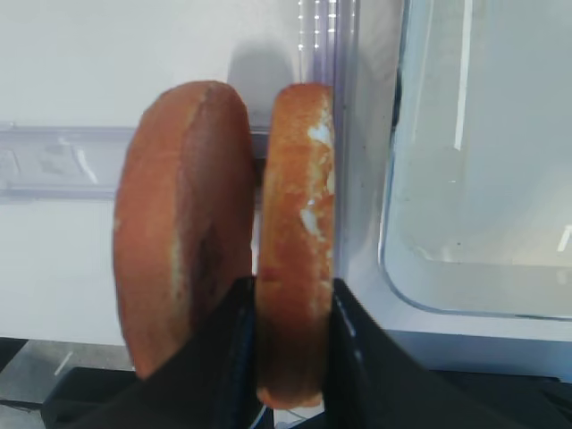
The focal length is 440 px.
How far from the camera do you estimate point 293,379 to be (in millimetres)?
102

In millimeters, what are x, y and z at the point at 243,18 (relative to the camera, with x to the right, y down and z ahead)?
(-16, -67, 166)

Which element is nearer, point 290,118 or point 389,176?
point 290,118

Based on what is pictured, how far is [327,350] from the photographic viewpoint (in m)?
0.100

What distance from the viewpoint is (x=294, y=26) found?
165 mm

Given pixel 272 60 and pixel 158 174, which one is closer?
pixel 158 174

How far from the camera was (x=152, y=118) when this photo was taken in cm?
11.4

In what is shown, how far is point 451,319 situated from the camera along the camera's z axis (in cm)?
21.9

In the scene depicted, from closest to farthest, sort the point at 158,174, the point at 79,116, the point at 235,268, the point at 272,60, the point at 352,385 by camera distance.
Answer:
1. the point at 352,385
2. the point at 158,174
3. the point at 235,268
4. the point at 272,60
5. the point at 79,116

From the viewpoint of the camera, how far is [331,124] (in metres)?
0.114

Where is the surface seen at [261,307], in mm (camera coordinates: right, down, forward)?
(-6, 26, 99)

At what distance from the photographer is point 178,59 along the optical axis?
0.176 meters

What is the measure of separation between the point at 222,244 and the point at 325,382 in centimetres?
4.9

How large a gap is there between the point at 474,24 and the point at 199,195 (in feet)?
0.384

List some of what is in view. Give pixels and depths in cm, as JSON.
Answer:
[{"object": "white tray", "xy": [474, 179], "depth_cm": 18.4}]

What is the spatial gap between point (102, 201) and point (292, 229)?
5.72 inches

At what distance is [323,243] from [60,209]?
0.556ft

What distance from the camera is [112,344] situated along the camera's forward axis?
255 mm
